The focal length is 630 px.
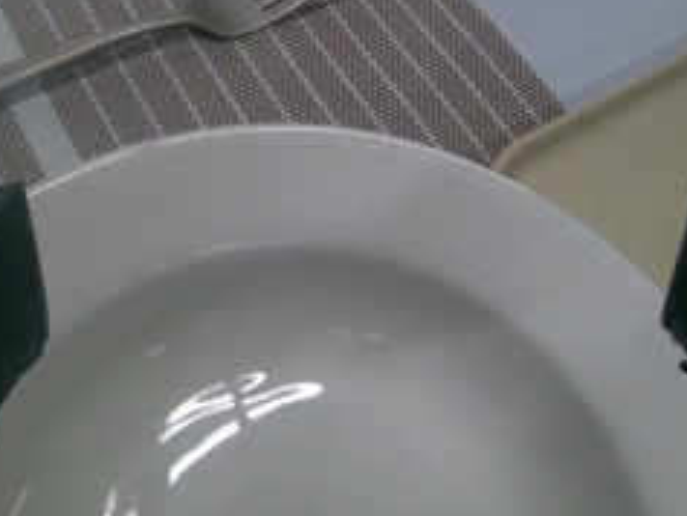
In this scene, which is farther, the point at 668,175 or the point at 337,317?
the point at 668,175

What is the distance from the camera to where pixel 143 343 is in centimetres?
14.7

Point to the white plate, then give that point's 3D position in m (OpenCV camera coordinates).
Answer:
(398, 395), at (0.014, 0.036, 0.163)

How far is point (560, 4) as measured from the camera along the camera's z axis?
244 mm

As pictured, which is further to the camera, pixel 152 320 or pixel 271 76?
pixel 271 76

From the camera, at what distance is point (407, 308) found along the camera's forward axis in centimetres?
16.2

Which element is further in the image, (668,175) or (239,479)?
(668,175)

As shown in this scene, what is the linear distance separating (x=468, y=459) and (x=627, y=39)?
17.4cm

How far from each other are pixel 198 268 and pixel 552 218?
0.090 m

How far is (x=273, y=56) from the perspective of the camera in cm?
20.9

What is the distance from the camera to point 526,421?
0.158 meters

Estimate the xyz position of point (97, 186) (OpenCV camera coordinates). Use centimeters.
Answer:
(-5.7, -1.6, 14.3)

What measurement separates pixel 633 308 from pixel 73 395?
0.443 feet

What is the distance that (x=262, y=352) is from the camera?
0.159 metres

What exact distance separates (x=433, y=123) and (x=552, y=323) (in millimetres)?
83

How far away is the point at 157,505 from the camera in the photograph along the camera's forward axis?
0.470 feet

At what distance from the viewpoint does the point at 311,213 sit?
6.16 inches

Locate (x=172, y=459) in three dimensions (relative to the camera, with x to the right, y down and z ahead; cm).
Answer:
(-4.1, 4.8, 14.8)
